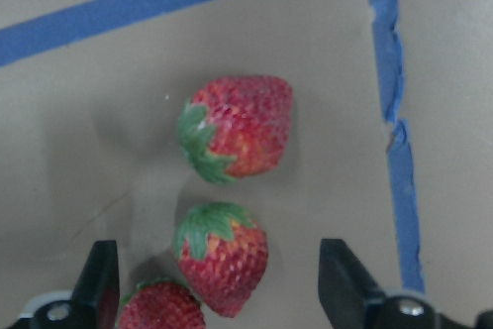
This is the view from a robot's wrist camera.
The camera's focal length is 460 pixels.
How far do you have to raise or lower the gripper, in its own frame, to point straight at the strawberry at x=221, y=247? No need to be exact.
Up: 12 millimeters.

